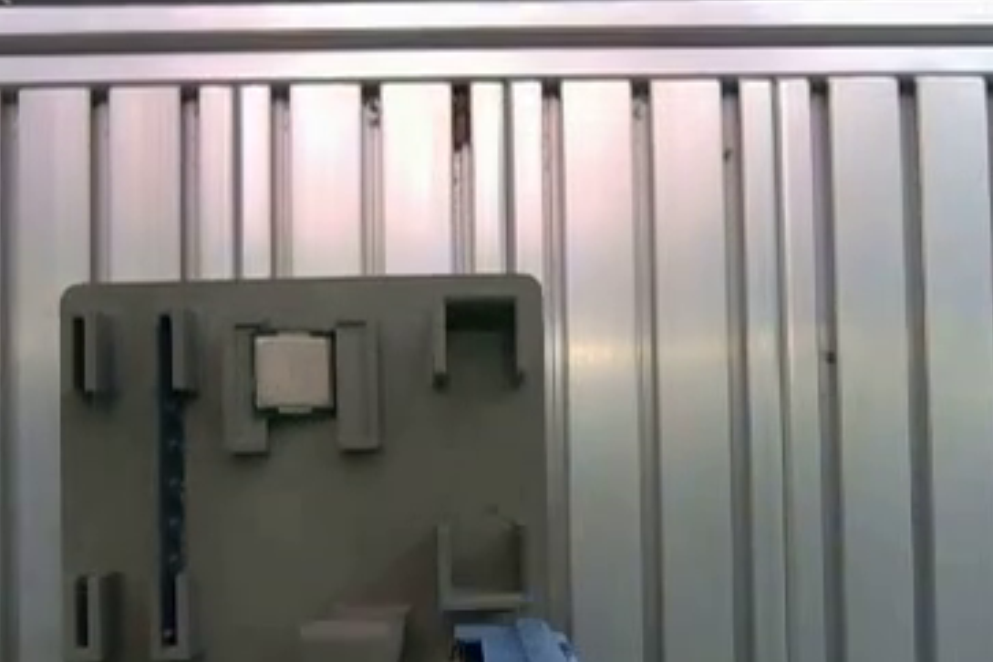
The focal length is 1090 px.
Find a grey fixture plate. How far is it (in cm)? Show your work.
Pixel: (299, 597)
Edges: (61, 534), (548, 534)
Size in the image = 548 - 61 = 487 px
Physical size ≈ 20.8 cm
Distance = focal length · physical size / size in the image = 1090 · 20.8 / 487 = 46.6 cm
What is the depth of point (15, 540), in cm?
47.0
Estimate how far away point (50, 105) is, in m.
0.48
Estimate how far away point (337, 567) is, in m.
0.46
